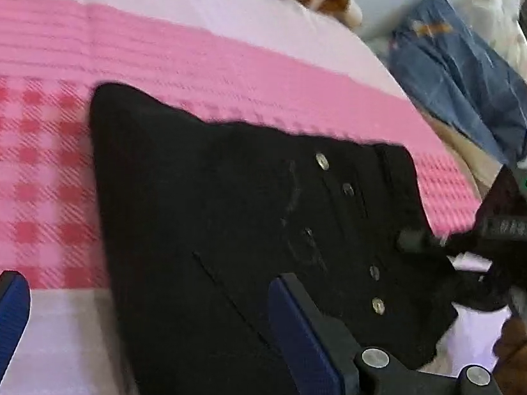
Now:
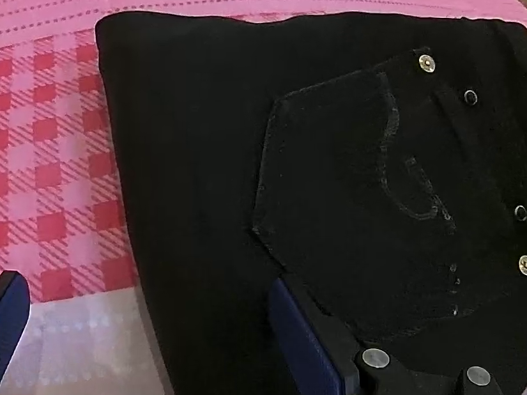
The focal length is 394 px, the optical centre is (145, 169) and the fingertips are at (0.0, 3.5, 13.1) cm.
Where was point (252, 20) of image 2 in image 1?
[201, 114]
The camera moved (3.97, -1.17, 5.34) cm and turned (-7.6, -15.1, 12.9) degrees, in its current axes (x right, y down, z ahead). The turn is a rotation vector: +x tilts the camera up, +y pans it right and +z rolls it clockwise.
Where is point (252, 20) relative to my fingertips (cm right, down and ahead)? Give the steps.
In image 1: (201, 114)
Lens distortion: too large to triangulate
Depth ~ 25.5 cm
Right of the camera ~ 7.4 cm
Down from the camera ~ -10.5 cm
From the fingertips = (right, down, depth) - fingertips = (7.4, -10.5, 25.5) - (0.0, 3.5, 13.1) = (7.4, -14.0, 12.4) cm
Would closing now pinch that exact spot? no
